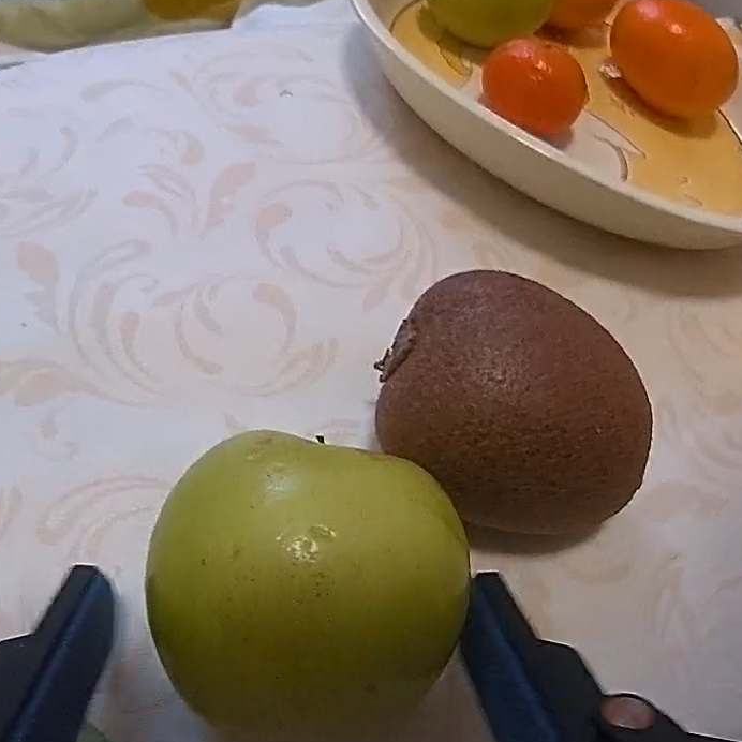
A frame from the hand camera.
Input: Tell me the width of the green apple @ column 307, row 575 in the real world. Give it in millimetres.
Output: 49 mm
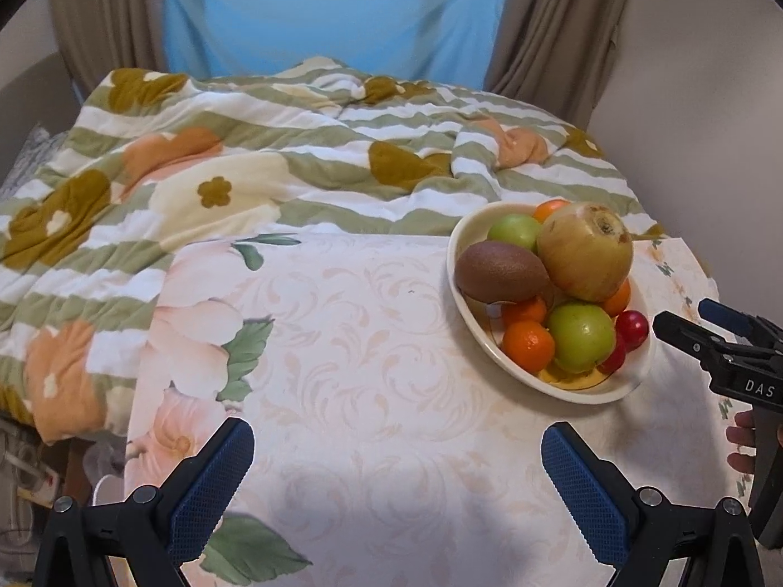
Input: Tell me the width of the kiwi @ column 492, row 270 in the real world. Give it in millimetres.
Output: 39 mm
